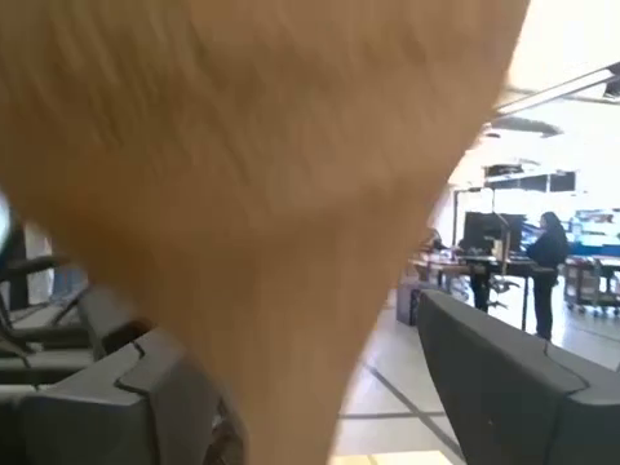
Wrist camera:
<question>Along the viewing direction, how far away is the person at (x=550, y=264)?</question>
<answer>About 4371 millimetres</answer>
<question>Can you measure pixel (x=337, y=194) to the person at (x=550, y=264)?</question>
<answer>About 4970 millimetres</answer>
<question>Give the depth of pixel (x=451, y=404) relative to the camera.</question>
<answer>About 91 millimetres</answer>
